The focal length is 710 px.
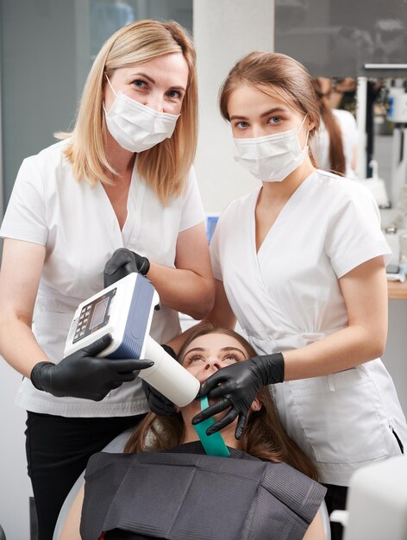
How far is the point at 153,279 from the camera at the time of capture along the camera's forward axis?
1.72 meters

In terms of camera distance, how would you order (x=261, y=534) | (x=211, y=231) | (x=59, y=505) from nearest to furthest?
(x=261, y=534)
(x=59, y=505)
(x=211, y=231)

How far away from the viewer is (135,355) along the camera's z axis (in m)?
1.35

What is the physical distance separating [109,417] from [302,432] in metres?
0.48

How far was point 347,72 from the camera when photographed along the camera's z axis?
2.97 m

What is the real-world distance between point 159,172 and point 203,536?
88 centimetres

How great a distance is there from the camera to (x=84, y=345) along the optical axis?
53.6 inches

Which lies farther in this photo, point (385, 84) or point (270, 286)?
point (385, 84)

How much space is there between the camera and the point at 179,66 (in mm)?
1648

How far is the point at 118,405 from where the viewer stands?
1.77m

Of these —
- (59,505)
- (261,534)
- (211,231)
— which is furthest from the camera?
(211,231)

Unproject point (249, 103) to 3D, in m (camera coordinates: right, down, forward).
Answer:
(0.10, -0.38, 1.61)

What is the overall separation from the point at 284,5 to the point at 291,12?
0.12 ft

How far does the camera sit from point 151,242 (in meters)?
1.78

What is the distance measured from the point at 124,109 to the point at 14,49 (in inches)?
70.0

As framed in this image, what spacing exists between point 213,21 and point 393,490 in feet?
8.90

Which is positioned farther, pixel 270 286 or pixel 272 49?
pixel 272 49

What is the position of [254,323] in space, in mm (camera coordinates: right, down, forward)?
(124, 128, 1708)

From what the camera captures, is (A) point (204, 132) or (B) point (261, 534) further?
(A) point (204, 132)

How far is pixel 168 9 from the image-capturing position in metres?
3.10

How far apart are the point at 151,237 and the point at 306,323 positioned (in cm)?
44

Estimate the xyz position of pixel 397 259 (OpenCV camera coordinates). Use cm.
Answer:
(80, -4, 290)

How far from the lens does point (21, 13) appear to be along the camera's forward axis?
3164 millimetres
